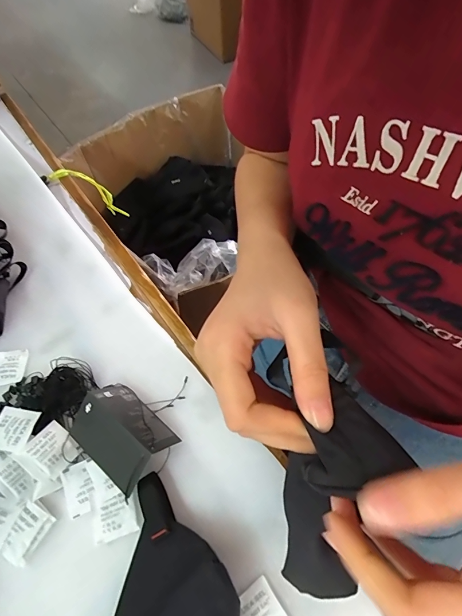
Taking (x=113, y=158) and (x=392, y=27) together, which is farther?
(x=113, y=158)

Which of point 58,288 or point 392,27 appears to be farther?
point 58,288

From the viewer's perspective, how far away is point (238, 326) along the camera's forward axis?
181 mm

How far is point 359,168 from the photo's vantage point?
0.712ft

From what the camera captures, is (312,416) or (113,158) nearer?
(312,416)

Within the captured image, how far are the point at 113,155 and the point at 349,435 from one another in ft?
3.196

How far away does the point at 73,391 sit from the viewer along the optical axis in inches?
14.27

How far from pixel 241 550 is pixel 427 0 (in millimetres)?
385

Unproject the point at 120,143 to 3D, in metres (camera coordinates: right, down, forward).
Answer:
(-0.298, -0.443, 0.933)

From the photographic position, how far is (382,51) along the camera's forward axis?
0.607ft

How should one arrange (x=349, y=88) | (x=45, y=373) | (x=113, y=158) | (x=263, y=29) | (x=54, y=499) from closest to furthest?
(x=349, y=88) < (x=263, y=29) < (x=54, y=499) < (x=45, y=373) < (x=113, y=158)

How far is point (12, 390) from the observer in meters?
0.373

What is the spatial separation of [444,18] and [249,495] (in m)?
0.350

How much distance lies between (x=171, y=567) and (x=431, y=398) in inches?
9.28

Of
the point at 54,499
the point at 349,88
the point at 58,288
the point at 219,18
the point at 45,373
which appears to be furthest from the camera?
the point at 219,18

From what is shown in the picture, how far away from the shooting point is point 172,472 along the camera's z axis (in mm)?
324

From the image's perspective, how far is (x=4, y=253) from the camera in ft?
1.469

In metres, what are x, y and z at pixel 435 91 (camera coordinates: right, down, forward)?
(0.107, -0.113, 0.181)

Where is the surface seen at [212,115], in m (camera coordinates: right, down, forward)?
(-0.056, -0.597, 1.073)

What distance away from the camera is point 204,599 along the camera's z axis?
0.792 feet

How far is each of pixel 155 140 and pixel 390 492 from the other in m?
1.081

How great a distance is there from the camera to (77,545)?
0.979ft

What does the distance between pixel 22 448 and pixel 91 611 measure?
0.477 feet
